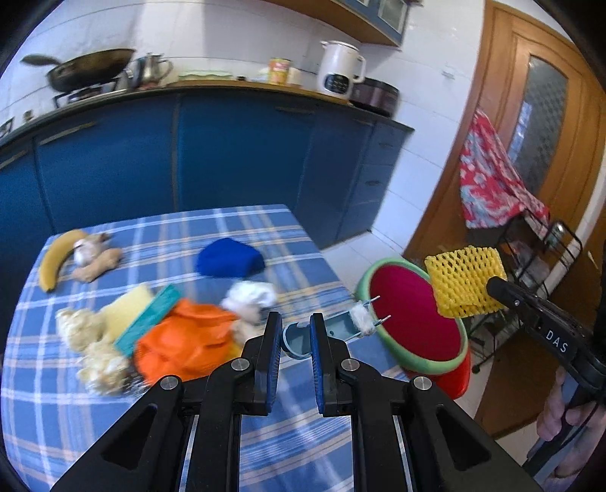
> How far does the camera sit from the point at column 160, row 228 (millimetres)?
~361 millimetres
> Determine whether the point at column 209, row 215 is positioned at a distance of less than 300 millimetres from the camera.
no
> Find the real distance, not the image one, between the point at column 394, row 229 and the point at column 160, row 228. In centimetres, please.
~142.0 centimetres
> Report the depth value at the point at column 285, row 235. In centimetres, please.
~41.6 centimetres
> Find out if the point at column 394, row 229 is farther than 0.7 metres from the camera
yes
